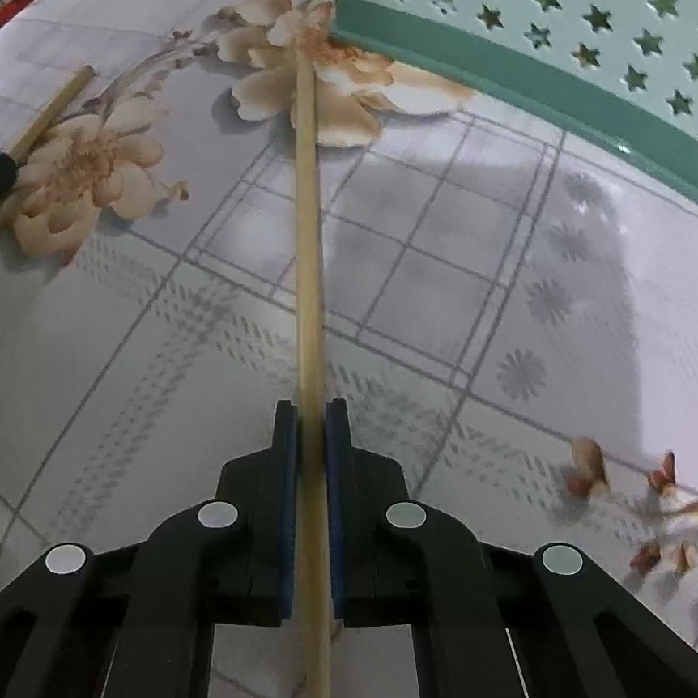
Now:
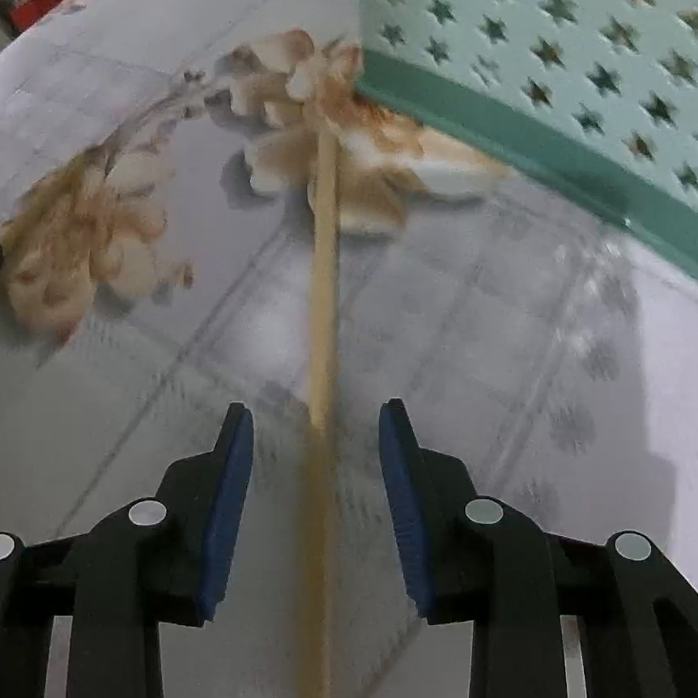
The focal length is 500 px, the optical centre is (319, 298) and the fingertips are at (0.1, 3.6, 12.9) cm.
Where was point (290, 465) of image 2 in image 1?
[283, 342]
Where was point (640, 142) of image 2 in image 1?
[586, 52]
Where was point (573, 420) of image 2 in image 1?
[550, 296]
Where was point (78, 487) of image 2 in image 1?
[84, 384]
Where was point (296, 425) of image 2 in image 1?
[287, 306]
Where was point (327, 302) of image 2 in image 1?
[311, 203]
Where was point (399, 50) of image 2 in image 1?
out of view
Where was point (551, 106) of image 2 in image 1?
[503, 27]
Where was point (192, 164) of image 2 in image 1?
[184, 104]
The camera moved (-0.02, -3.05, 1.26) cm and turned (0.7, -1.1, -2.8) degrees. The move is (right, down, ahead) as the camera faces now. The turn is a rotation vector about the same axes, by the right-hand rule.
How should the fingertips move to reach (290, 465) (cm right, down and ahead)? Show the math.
Same point in image 1: (283, 342)
Lens distortion: small
Corrected for the turn = (283, 342) rotated by (-0.7, 1.1, 2.8) degrees = (290, 347)
Disparity in y = 347 - 465 = -118 px
Pixels from centre = 347 - 298 = 49 px
Depth = (focal length × move down - pixels from centre × move ahead) / disparity = (500 × (-3.05) - 49 × 1.26) / (-118) = (-1525 - 61.74) / (-118) = -1586.74 / (-118) = 13.4 cm
Right of the camera = (x - centre x) × depth / focal length = (290 - 319) × 13.4 / 500 = -0.8 cm
Down from the camera = (y - centre y) × depth / focal length = (465 - 298) × 13.4 / 500 = 4.5 cm
From the fingertips = (right, down, depth) - fingertips = (-0.8, 4.5, 13.4) - (0.1, 3.6, 12.9) = (-0.9, 0.9, 0.5) cm
Between the fingers? maybe
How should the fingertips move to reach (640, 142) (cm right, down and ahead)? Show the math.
Same point in image 1: (586, 52)
Lens distortion: too large to triangulate
Estimated depth ≈ 12.4 cm
Right of the camera ≈ 9.8 cm
Down from the camera ≈ -4.8 cm
From the fingertips = (right, down, depth) - fingertips = (9.8, -4.8, 12.4) - (0.1, 3.6, 12.9) = (9.7, -8.4, -0.5) cm
Between the fingers? no
